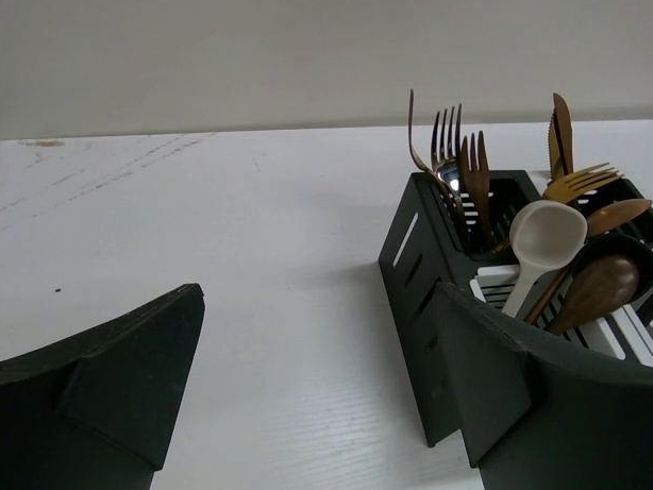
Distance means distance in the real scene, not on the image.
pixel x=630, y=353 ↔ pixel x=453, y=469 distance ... 160 millimeters
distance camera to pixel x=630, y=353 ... 265 millimeters
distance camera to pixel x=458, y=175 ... 339 millimeters
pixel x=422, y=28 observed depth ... 483 millimeters
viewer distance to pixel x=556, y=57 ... 562 millimeters
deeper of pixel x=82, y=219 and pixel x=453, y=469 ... pixel x=82, y=219
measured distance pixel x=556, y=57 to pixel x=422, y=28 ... 218 millimeters
